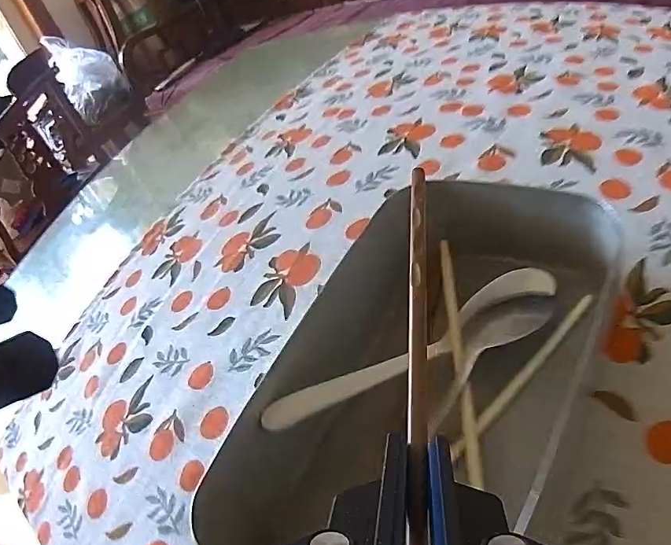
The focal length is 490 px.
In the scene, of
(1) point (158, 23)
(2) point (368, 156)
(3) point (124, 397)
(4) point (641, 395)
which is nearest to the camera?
(4) point (641, 395)

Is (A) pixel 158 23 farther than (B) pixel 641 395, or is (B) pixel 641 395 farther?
(A) pixel 158 23

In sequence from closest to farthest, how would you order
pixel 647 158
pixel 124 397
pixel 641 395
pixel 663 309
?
pixel 641 395, pixel 663 309, pixel 647 158, pixel 124 397

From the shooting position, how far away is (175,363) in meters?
0.324

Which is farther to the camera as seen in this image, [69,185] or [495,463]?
[69,185]

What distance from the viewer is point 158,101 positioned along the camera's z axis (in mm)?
1492

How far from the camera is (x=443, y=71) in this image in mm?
480

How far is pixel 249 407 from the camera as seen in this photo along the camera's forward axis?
0.642ft

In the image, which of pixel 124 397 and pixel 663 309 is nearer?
pixel 663 309

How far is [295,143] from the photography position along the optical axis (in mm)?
482

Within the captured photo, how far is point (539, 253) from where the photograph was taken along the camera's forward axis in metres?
0.240

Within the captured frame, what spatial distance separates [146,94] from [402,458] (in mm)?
1797

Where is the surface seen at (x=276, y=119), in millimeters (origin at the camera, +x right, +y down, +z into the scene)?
(-73, -181, 553)

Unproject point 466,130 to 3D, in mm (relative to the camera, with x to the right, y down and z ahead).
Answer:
(104, -119, 377)

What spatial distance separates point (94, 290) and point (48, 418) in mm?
150

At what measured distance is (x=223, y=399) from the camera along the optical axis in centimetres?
28.1

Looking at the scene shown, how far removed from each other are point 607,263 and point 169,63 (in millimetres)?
1780

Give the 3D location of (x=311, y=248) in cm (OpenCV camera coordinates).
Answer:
(-1.8, -1.7, 34.6)

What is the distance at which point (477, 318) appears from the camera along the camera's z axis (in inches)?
8.89

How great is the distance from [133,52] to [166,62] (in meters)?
0.137

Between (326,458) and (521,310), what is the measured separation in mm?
120

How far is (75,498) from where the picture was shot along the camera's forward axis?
10.96 inches

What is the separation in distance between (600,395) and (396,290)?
12.4 cm
